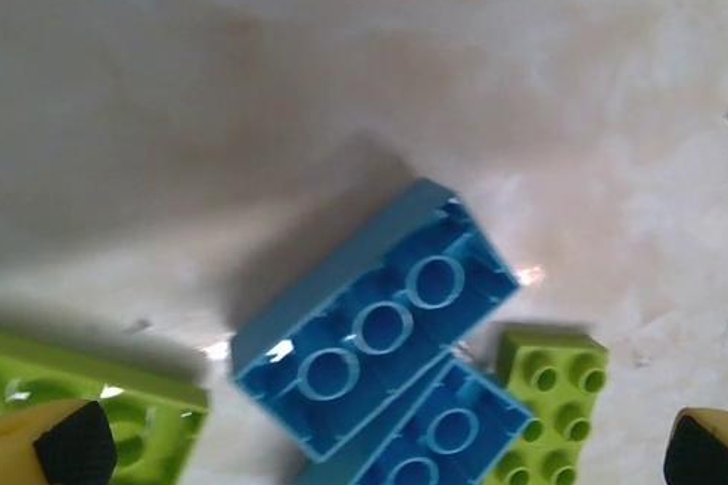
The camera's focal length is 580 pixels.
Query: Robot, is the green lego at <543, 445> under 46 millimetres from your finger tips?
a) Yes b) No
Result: b
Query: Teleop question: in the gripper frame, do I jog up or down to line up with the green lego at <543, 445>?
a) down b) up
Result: a
